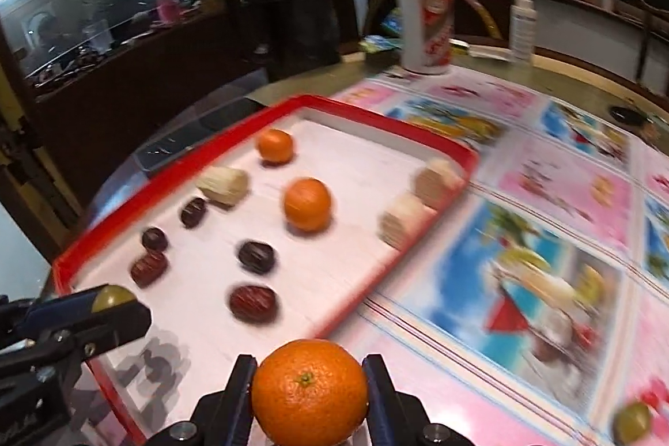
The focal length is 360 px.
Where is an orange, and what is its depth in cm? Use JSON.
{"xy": [309, 392], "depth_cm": 9.2}
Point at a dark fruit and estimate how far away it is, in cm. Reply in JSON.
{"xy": [258, 257], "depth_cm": 22.0}
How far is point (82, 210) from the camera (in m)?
1.124
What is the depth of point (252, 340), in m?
0.202
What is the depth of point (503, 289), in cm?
19.8
